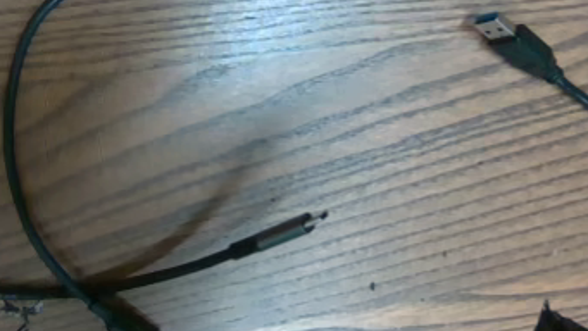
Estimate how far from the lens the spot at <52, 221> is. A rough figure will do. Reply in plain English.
I'd estimate 23 cm.

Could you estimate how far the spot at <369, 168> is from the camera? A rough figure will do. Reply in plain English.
Roughly 25 cm from the viewpoint.

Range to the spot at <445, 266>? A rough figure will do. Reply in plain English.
About 27 cm from the camera.

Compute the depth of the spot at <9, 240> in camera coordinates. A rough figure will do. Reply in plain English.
Looks like 23 cm.

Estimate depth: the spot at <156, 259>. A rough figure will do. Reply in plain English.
That's 24 cm.

